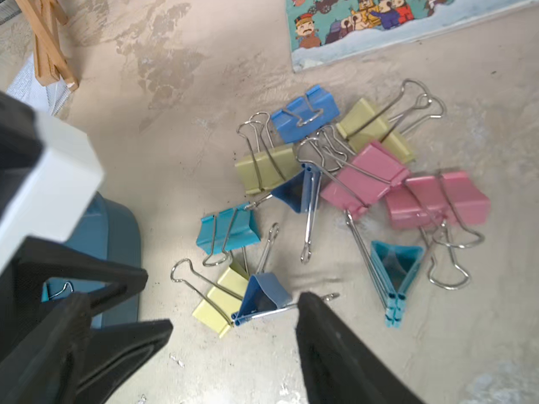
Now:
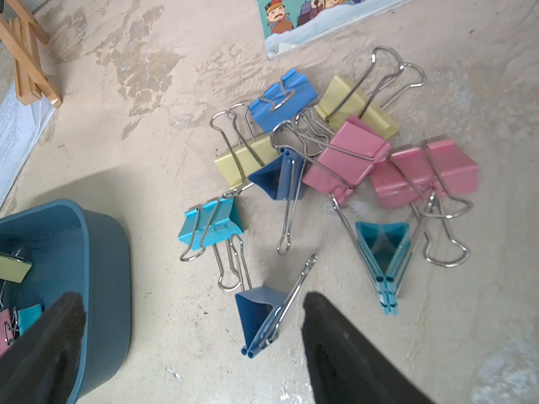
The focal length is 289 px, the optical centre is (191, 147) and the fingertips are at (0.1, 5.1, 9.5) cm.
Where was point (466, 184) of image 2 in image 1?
[475, 216]
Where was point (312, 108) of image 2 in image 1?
[334, 126]
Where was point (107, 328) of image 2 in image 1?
[118, 313]
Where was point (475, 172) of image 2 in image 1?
[486, 207]
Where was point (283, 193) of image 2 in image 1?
[304, 207]
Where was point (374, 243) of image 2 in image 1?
[383, 261]
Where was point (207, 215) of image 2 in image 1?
[226, 222]
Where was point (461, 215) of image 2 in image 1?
[472, 246]
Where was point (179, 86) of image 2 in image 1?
[201, 86]
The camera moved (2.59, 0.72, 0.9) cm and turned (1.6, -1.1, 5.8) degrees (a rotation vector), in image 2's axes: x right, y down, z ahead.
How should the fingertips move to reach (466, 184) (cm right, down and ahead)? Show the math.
In image 1: (475, 216)
Lens distortion: small
Without the rotation = (475, 216) rotated by (-1.6, 1.1, -5.8) degrees = (494, 196)
Parallax in x = 494 - 466 = 28 px
Pixels from centre = 494 - 191 = 303 px
Depth = (focal length * move right - pixels from centre * move ahead) / parallax = (289 * 2.59 - 303 * 0.9) / 28 = (748.51 - 272.7) / 28 = 475.81 / 28 = 17.0 cm
Right of the camera ~ 16.2 cm
Down from the camera ~ 2.0 cm
Offset = (right, down, depth) - fingertips = (16.2, 2.0, 17.0) - (0.1, 5.1, 9.5) = (16.1, -3.1, 7.5) cm
Between the fingers? no
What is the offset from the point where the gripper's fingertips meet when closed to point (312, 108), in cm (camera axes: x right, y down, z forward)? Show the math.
In image 1: (334, 126)
Lens distortion: small
Without the rotation = (334, 126) rotated by (-1.6, 1.1, -5.8) degrees = (338, 119)
Parallax in x = 338 - 312 = 26 px
Pixels from centre = 338 - 191 = 147 px
Depth = (focal length * move right - pixels from centre * move ahead) / parallax = (289 * 2.59 - 147 * 0.9) / 26 = (748.51 - 132.3) / 26 = 616.21 / 26 = 23.7 cm
Right of the camera ~ 9.9 cm
Down from the camera ~ -2.9 cm
Offset = (right, down, depth) - fingertips = (9.9, -2.9, 23.7) - (0.1, 5.1, 9.5) = (9.8, -8.0, 14.2) cm
Between the fingers? no
